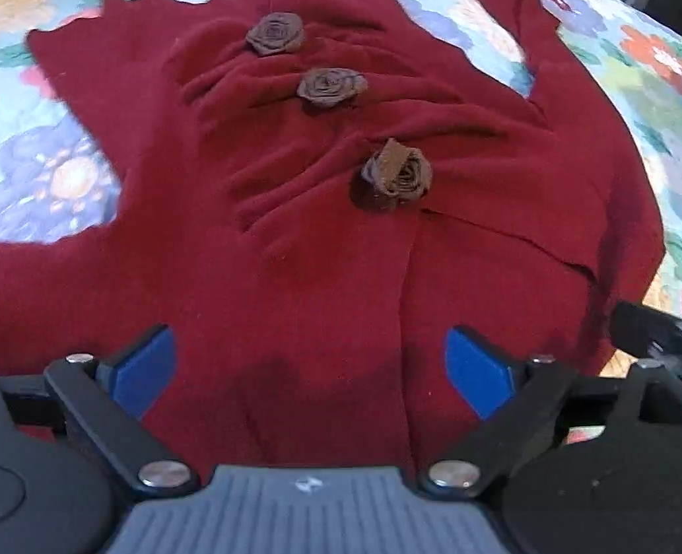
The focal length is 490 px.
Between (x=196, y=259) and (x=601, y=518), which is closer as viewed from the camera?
(x=601, y=518)

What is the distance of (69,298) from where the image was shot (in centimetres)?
21.8

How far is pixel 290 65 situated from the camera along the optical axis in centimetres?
33.0

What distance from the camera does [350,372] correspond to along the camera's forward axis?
0.786 feet

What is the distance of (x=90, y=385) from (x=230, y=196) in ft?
0.669

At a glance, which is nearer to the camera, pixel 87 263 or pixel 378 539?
pixel 378 539

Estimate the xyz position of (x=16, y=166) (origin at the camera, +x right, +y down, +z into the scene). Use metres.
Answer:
(-0.214, -0.068, 0.269)

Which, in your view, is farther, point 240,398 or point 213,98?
point 213,98

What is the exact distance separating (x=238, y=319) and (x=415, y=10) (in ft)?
1.299

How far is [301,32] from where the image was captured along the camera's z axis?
1.139 feet

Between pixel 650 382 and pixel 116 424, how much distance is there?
3.90 inches

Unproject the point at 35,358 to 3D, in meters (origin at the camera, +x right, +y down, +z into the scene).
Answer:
(-0.144, 0.043, 0.202)

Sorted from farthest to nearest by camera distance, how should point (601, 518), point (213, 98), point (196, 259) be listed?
1. point (213, 98)
2. point (196, 259)
3. point (601, 518)

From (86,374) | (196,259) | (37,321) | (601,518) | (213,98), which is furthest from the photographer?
(213,98)

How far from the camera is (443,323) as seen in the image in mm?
265

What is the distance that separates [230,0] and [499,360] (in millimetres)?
425

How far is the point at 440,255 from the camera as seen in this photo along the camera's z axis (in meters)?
0.289

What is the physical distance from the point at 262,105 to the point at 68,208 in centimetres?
14.5

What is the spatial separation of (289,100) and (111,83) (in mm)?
136

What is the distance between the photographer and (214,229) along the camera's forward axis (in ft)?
0.863

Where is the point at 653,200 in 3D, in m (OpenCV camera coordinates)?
(0.242, -0.052, 0.322)

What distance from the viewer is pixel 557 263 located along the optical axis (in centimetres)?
30.3

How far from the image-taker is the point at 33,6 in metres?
0.373
